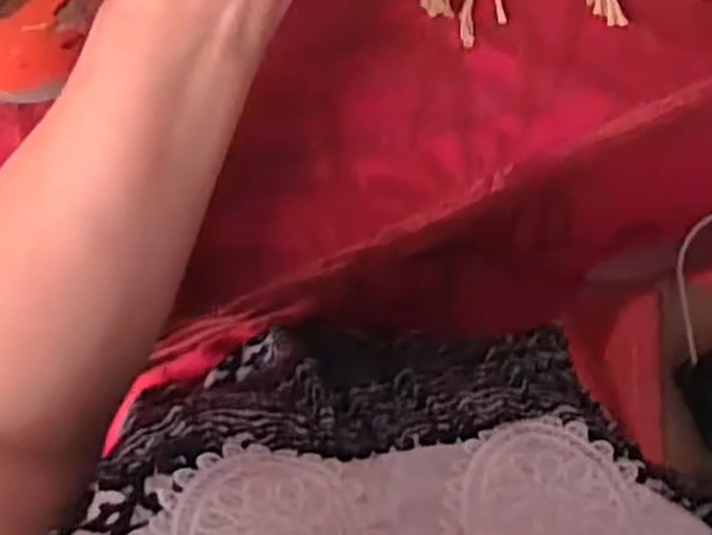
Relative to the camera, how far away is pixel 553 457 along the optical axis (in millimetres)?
309

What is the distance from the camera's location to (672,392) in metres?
0.695

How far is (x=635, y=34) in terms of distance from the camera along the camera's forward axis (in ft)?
1.261

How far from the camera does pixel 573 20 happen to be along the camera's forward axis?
15.18 inches

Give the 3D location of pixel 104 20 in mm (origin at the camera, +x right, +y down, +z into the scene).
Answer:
(-88, -87, 297)

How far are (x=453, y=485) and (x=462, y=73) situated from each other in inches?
7.45

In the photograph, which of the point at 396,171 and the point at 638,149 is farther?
the point at 638,149

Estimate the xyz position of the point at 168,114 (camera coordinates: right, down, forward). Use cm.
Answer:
(-6.7, -5.5, 30.5)

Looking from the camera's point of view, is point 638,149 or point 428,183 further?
point 638,149

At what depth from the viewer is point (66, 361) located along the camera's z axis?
1.038 ft

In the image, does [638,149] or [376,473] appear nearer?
[376,473]

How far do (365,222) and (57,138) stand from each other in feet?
0.465

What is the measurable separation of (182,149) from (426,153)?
12.0 cm

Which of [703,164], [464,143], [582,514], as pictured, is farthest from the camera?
[703,164]

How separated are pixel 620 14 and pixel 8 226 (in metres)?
0.273

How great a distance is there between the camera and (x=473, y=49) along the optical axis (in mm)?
385

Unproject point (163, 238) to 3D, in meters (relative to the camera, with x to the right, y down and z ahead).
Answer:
(-0.073, -0.011, 0.328)

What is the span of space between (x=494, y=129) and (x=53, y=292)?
20.1 centimetres

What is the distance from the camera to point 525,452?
12.18 inches

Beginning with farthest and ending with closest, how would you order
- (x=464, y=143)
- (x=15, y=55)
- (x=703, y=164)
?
1. (x=703, y=164)
2. (x=464, y=143)
3. (x=15, y=55)

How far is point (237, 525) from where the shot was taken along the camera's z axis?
26.8cm

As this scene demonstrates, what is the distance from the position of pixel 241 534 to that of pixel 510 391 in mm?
135

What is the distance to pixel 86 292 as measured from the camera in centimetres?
31.4
